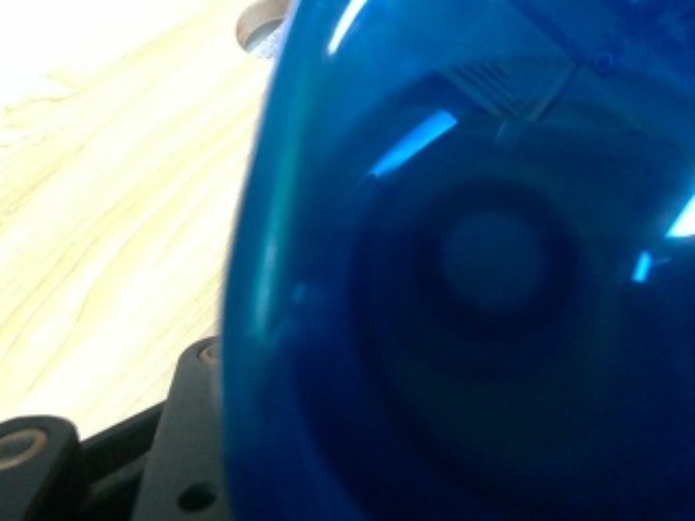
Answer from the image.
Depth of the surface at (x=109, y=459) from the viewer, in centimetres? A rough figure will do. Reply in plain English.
The camera sees the surface at (x=109, y=459) at a depth of 7 cm.
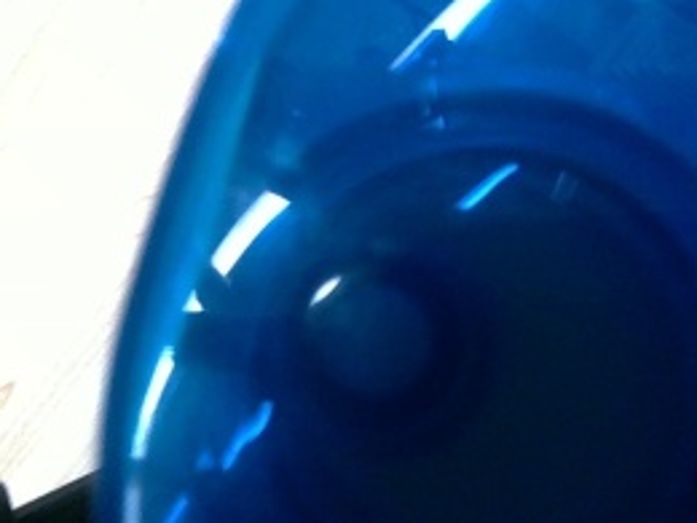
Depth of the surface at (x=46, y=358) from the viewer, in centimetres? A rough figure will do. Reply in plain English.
The camera sees the surface at (x=46, y=358) at a depth of 21 cm.
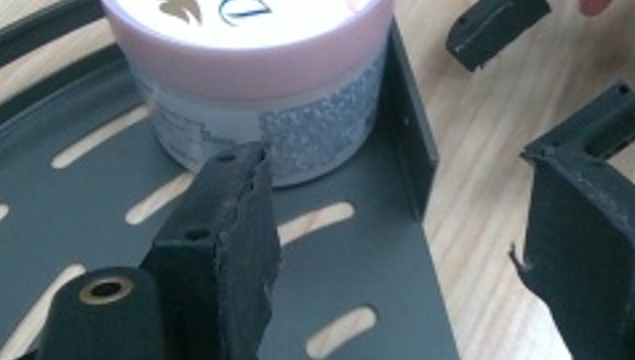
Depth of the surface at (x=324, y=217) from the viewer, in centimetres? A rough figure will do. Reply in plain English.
The camera sees the surface at (x=324, y=217) at a depth of 21 cm.
